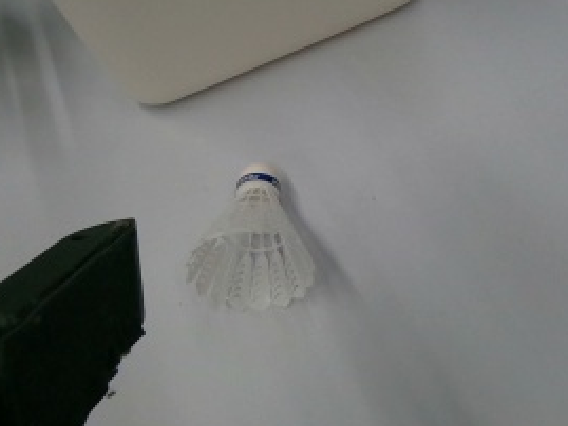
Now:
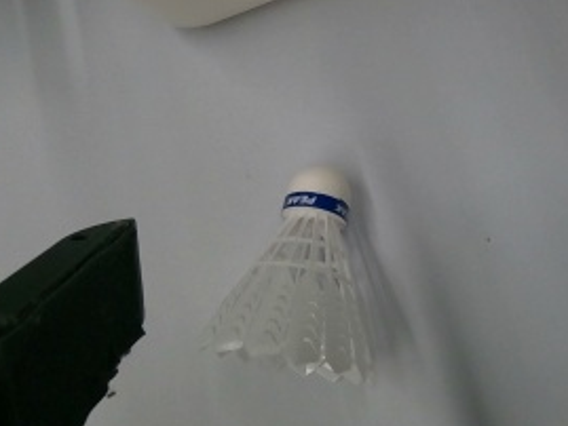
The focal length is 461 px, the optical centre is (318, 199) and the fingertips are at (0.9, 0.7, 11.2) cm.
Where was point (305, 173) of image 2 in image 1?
[248, 168]
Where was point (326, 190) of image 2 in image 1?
[265, 171]
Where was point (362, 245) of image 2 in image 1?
[294, 214]
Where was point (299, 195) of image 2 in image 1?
[247, 176]
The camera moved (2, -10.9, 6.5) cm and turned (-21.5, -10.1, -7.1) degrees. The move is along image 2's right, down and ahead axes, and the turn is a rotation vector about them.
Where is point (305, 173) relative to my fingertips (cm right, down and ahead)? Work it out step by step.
Same point in image 1: (248, 168)
Lens distortion: small
Without the rotation = (248, 168) rotated by (21.5, 10.1, 7.1) degrees = (344, -22)
Shift in y = -22 - 173 = -195 px
Pixels from centre = -22 - 199 = -221 px
Depth = (focal length * move down - pixels from centre * move ahead) / shift = (461 * (-10.9) - (-221) * 6.5) / (-195) = (-5024.9 - (-1436.5)) / (-195) = -3588.4 / (-195) = 18.4 cm
Right of the camera = (x - centre x) * depth / focal length = (305 - 318) * 18.4 / 461 = -0.5 cm
Down from the camera = (y - centre y) * depth / focal length = (173 - 199) * 18.4 / 461 = -1.0 cm
From the fingertips = (right, down, depth) - fingertips = (-0.5, -1.0, 18.4) - (0.9, 0.7, 11.2) = (-1.4, -1.7, 7.2) cm
Between the fingers? no
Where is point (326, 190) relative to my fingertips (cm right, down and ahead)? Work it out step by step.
Same point in image 1: (265, 171)
Lens distortion: small
Without the rotation = (265, 171) rotated by (21.5, 10.1, 7.1) degrees = (362, -17)
Shift in y = -17 - 190 = -207 px
Pixels from centre = -17 - 199 = -216 px
Depth = (focal length * move down - pixels from centre * move ahead) / shift = (461 * (-10.9) - (-216) * 6.5) / (-207) = (-5024.9 - (-1404)) / (-207) = -3620.9 / (-207) = 17.5 cm
Right of the camera = (x - centre x) * depth / focal length = (326 - 318) * 17.5 / 461 = 0.3 cm
Down from the camera = (y - centre y) * depth / focal length = (190 - 199) * 17.5 / 461 = -0.3 cm
From the fingertips = (right, down, depth) - fingertips = (0.3, -0.3, 17.5) - (0.9, 0.7, 11.2) = (-0.6, -1.0, 6.3) cm
Between the fingers? no
